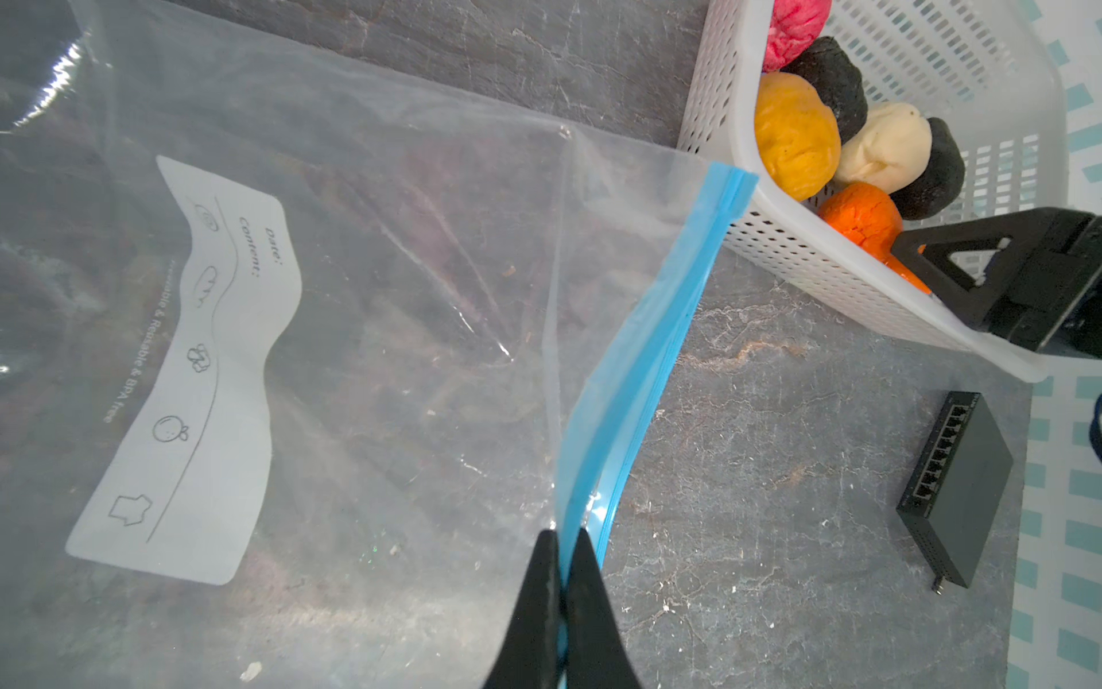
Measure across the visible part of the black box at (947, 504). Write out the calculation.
Real size: about 16.9 cm
Edge pixels: (927, 561), (985, 402)
Size in the image = sqrt((985 - 927)^2 + (561 - 402)^2) = 169 px
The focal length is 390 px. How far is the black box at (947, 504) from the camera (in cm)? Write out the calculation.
Depth = focal length * real size / size in the image = 390 * 16.9 / 169 = 39.0 cm
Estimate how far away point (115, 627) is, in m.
0.162
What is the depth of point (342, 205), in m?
0.204
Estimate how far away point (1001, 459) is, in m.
0.421
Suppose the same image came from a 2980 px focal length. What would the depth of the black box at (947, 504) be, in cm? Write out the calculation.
Depth = focal length * real size / size in the image = 2980 * 16.9 / 169 = 298.0 cm
